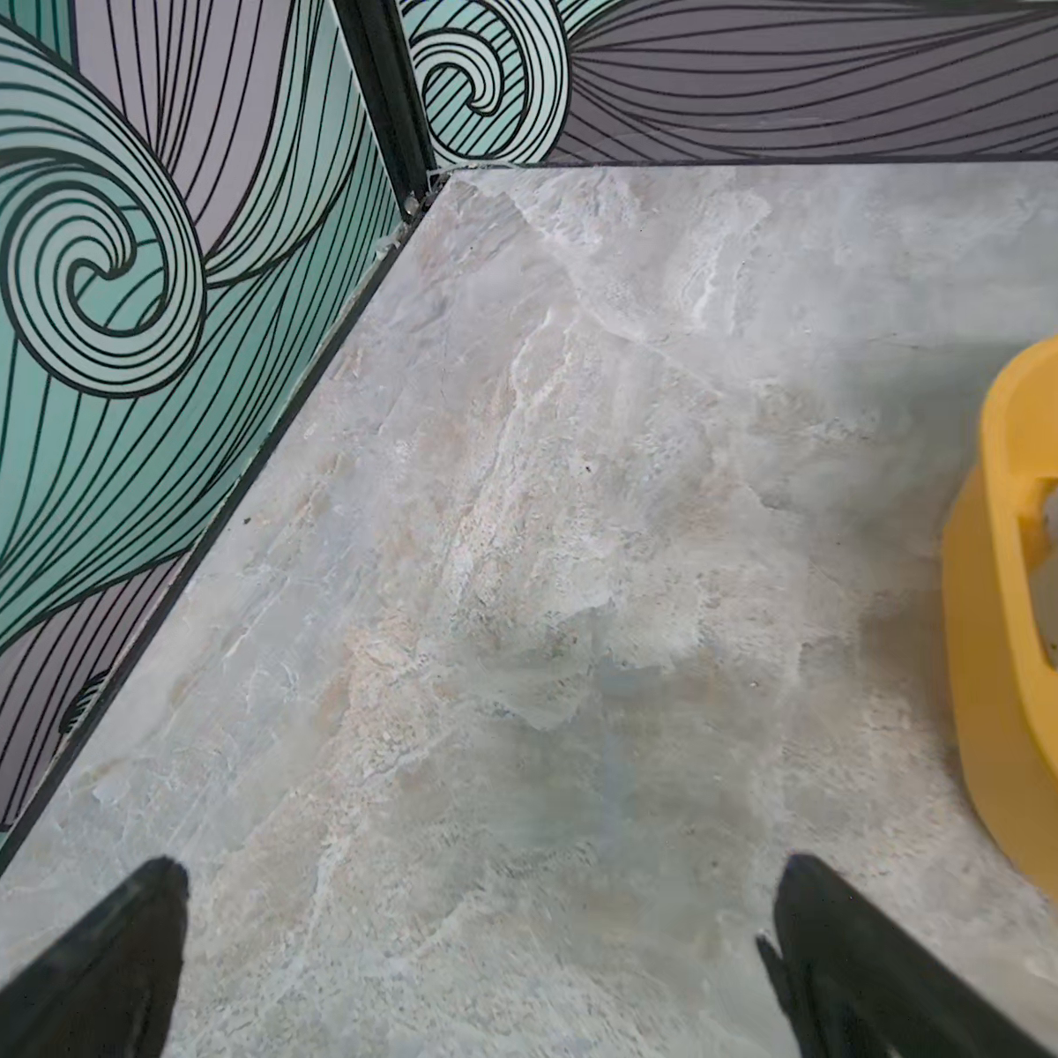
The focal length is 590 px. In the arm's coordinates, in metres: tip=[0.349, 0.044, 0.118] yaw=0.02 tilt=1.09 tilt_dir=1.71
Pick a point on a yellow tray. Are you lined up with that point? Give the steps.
Yellow tray: pixel (1056, 780)
Where the gripper would land if lowered vertically: (558, 925)
Error right in the picture: about 0.113 m
Error up in the picture: about 0.019 m
Picture right, in the arm's axes = (cos(yaw), sin(yaw)) = (cos(0.02), sin(0.02)) = (1.000, 0.020)
Picture up, in the arm's axes = (-sin(yaw), cos(yaw)) = (-0.020, 1.000)
Move = error right * picture right + error up * picture up = 0.113 * (1.000, 0.020) + 0.019 * (-0.020, 1.000) = (0.113, 0.021) m
New position = tip + move = (0.349, 0.044) + (0.113, 0.021) = (0.462, 0.065) m
Distance to move = sqrt(0.113^2 + 0.021^2) = 0.115 m
Lined up (within 0.02 m)? 0.115 >= 0.02, so no
